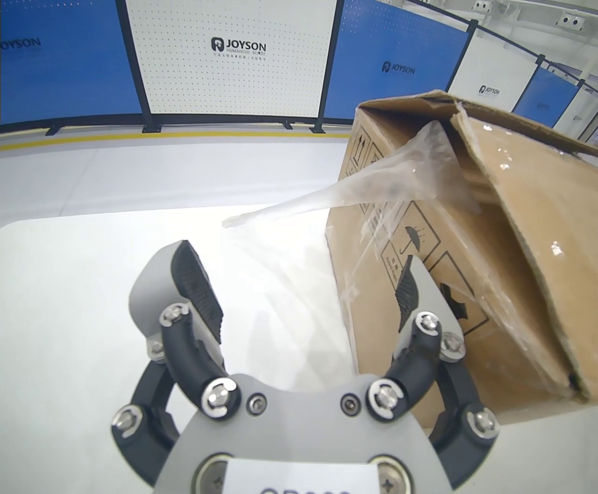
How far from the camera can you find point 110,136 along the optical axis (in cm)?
163.6

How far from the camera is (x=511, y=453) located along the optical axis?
177 mm

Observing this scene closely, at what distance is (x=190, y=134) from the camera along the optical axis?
1832 mm

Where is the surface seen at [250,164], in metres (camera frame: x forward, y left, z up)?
(1.649, 0.404, 0.621)

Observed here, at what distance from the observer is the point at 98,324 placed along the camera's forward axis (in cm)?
19.6

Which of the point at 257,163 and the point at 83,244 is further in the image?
the point at 257,163

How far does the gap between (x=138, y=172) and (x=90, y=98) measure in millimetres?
794

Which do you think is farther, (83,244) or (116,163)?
(116,163)

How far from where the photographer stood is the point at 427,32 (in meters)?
1.873

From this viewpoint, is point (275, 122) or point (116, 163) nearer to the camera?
point (116, 163)

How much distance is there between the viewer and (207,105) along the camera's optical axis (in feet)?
5.978

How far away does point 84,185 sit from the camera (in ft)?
4.066

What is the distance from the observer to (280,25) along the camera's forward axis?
1582 mm

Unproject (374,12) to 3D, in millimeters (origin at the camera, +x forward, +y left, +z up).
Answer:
(1689, -572, 1930)

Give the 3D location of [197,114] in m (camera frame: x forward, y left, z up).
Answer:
(1.846, 0.914, 1.136)

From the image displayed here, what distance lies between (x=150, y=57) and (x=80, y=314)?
208.3 cm

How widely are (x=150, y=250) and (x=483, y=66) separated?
3.490 meters

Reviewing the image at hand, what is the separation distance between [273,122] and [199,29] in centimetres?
86.1

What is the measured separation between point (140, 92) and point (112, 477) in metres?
2.263

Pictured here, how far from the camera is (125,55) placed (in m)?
1.400

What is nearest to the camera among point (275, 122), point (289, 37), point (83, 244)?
point (83, 244)

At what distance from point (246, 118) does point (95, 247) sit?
213.5 cm

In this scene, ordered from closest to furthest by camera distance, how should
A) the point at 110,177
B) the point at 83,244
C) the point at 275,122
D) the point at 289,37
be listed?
the point at 83,244 → the point at 110,177 → the point at 289,37 → the point at 275,122
